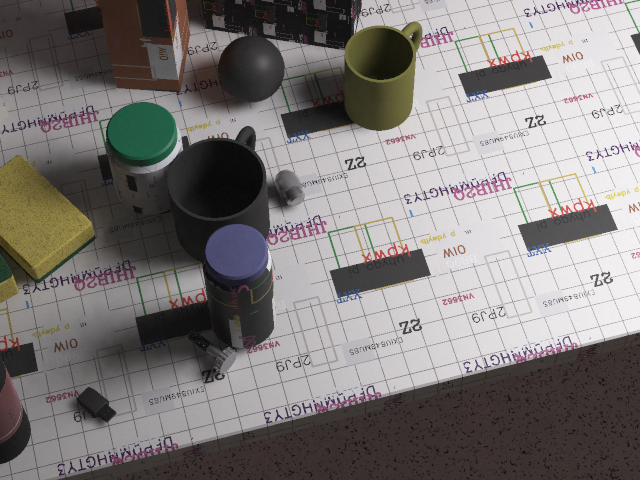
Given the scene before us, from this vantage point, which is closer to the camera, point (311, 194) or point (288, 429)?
point (288, 429)

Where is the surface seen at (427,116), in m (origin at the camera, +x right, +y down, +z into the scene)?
(0.108, -0.124, 1.510)

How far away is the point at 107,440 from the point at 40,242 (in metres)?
0.203

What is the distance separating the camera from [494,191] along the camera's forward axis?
146.3 centimetres

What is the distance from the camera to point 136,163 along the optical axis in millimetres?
1376

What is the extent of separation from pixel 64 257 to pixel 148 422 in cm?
18.7

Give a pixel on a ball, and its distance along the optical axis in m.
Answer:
(251, 69), 1.468 m

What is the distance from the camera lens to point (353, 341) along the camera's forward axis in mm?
1382

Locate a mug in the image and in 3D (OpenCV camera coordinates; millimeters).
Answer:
(218,189), at (-99, -49, 1463)

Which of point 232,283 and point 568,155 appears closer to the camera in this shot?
point 232,283

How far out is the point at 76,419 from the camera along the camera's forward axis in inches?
52.97

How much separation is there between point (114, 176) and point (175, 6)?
0.180m

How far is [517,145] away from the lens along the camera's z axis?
4.890 feet

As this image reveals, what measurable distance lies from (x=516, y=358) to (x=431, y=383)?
0.082 metres

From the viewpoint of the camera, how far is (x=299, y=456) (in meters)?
2.191

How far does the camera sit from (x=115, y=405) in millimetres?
1352

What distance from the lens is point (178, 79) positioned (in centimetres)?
151.0

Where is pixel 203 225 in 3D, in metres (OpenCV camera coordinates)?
(-0.106, -0.013, 1.363)
